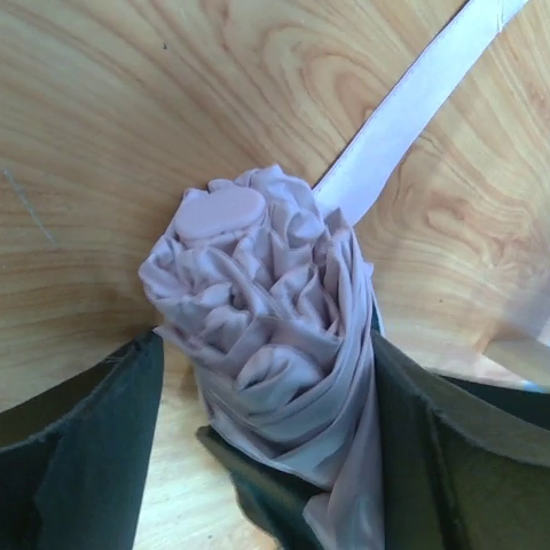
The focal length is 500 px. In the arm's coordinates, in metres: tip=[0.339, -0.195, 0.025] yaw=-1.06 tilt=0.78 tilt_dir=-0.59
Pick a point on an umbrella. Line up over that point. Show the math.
Umbrella: pixel (266, 311)
Going straight down, the gripper lands at: (212, 304)
Gap right in the picture ≈ -0.013 m (measured parallel to the ground, though from here the point appears right of the landing spot)
Gap up in the picture ≈ 0.027 m
Picture right, in the arm's axes = (cos(yaw), sin(yaw)) = (cos(-1.06), sin(-1.06)) = (0.489, -0.872)
Picture up, in the arm's axes = (-sin(yaw), cos(yaw)) = (0.872, 0.489)
Move = gap right × picture right + gap up × picture up = -0.013 × (0.489, -0.872) + 0.027 × (0.872, 0.489) = (0.017, 0.025) m
New position = tip + move = (0.339, -0.195) + (0.017, 0.025) = (0.356, -0.170) m
Length of the move = √(0.017² + 0.025²) = 0.030 m
Lined up before moving (within 0.02 m)? 0.030 ≥ 0.02, so no
